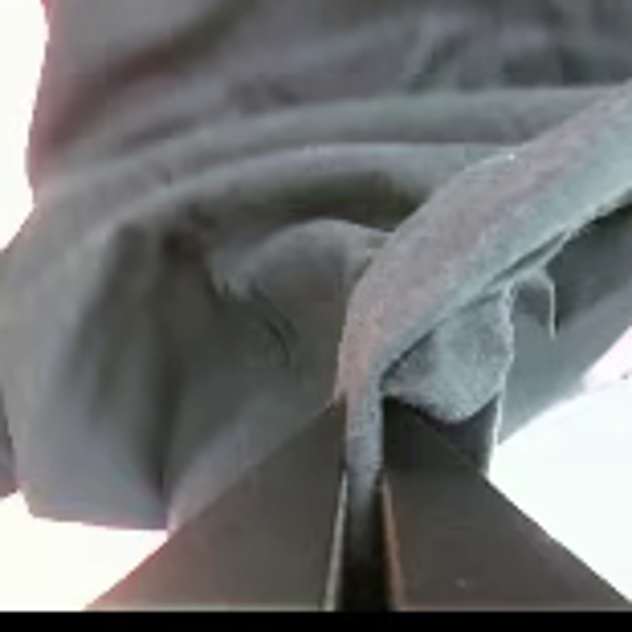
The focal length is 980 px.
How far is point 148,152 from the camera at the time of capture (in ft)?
1.213

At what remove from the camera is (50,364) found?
14.27 inches

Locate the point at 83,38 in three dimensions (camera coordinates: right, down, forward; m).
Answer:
(-0.088, -0.105, 0.370)

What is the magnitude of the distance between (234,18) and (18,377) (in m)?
0.159

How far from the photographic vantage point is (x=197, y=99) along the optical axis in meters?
0.376

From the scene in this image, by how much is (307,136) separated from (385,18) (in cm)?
5.7

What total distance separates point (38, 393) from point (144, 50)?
0.135 metres

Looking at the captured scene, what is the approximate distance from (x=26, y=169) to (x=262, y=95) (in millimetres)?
96

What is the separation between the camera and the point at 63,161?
0.376 metres

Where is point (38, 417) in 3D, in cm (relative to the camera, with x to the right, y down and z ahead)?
(-10.3, 3.8, 36.8)

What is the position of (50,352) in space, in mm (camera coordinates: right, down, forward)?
(-97, 13, 362)

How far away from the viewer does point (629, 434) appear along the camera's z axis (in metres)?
0.453

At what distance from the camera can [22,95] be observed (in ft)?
1.241

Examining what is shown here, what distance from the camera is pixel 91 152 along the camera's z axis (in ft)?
1.230

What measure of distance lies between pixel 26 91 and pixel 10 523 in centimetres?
17.2

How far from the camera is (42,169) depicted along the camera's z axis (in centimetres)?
37.8

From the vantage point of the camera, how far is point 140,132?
0.374 metres

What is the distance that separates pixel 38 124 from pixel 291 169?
100 mm
